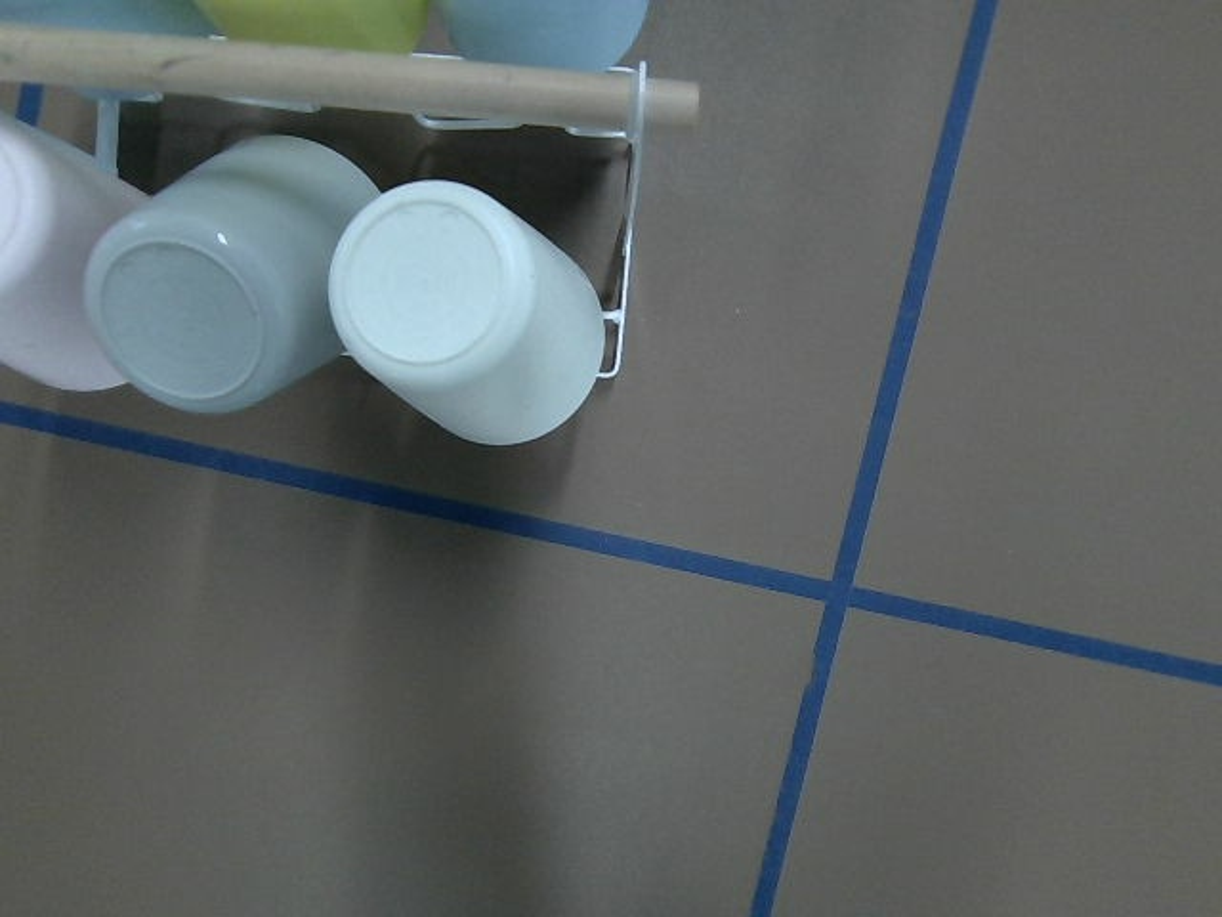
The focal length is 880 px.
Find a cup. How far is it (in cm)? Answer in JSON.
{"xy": [205, 285], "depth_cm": 23.4}
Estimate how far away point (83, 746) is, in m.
0.41
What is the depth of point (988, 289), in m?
0.40
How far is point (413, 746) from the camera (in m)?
0.41
